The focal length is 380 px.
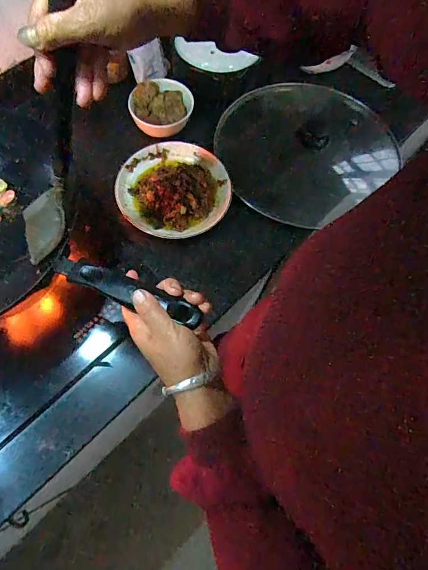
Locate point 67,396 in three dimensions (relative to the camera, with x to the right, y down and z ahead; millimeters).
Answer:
(-209, 159, 531)

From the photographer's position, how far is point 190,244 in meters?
0.652

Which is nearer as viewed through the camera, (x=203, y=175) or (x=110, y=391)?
(x=110, y=391)

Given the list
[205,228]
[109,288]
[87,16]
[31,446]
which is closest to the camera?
[87,16]

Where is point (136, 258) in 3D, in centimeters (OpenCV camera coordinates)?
(-13.5, -4.7, 63.6)

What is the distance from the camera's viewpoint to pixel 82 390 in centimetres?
53.7

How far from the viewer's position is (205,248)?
65.6 cm

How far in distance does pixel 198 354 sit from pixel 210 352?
29 mm

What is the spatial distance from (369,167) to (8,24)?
2.580 ft

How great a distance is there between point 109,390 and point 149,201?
0.305 metres

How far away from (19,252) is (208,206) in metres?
0.309

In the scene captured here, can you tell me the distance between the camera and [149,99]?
660 mm

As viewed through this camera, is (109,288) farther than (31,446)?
No

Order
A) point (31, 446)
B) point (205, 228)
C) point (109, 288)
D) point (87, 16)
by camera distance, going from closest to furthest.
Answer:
point (87, 16) → point (109, 288) → point (31, 446) → point (205, 228)

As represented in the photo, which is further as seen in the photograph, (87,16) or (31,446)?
(31,446)

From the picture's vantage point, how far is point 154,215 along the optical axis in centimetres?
62.1

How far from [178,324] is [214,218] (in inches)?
12.08

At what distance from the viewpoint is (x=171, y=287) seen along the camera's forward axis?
1.224ft

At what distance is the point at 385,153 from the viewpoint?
2.889ft

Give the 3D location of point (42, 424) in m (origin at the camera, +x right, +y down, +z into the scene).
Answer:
(-0.237, 0.191, 0.513)

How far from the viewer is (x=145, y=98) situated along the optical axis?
2.153 feet

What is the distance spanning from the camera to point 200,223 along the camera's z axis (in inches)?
24.70

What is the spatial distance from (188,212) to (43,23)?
38.8 cm
